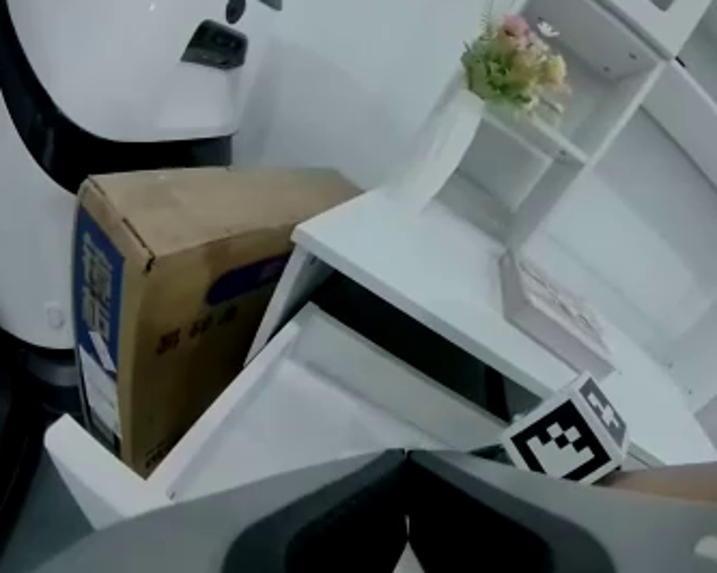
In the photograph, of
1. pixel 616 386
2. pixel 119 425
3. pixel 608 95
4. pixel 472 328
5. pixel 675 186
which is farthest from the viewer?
pixel 675 186

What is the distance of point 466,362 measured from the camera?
1.942 ft

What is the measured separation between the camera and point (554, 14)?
48.1 cm

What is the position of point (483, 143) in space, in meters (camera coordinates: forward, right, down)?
(0.756, 0.312, -0.373)

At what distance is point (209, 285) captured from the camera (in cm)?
41.2

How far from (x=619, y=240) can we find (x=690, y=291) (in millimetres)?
325

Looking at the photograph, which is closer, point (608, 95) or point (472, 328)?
point (472, 328)

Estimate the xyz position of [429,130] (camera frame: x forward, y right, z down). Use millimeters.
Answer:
(478, 107, -249)

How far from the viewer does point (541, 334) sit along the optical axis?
358 mm

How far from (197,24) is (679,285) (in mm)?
1315

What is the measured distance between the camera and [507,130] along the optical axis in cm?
71.6

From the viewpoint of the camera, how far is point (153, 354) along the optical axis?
0.402 metres

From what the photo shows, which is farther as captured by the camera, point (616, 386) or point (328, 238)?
point (616, 386)

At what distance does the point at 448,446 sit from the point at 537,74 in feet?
1.888

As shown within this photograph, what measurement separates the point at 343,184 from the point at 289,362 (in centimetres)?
50.7

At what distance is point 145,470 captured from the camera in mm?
617

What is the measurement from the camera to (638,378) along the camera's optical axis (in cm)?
50.7

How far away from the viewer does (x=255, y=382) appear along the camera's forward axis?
30.5cm

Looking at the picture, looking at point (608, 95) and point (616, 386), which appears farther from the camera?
point (608, 95)

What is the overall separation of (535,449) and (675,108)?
80.8cm

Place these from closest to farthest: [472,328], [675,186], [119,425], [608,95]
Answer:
[472,328] < [119,425] < [608,95] < [675,186]

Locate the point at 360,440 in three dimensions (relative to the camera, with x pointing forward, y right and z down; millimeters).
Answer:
(388, -1, 195)

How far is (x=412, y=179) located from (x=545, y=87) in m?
0.263
